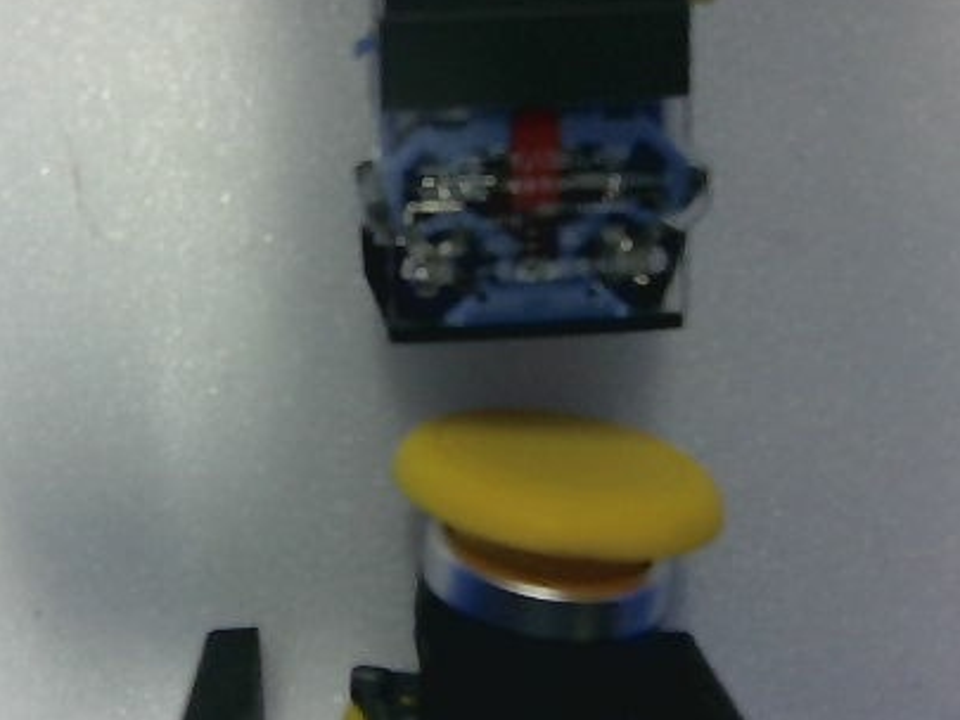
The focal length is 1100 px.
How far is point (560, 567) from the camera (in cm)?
12.8
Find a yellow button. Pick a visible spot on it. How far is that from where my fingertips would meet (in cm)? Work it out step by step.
Where the fingertips would meet: at (463, 686), depth ≈ 16.0 cm
Yellow button: at (517, 479), depth ≈ 13.2 cm
Ahead = object depth − fingertip depth = 13.2 − 16.0 = -2.8 cm
Right of the fingertips ≈ 0.5 cm
Down from the fingertips ≈ -3.5 cm
Straight-line distance = √(ahead² + right² + down²) = √((-2.8)² + 0.5² + (-3.5)²) = 4.5 cm
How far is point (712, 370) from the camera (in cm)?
15.5
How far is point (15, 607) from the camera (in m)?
0.159
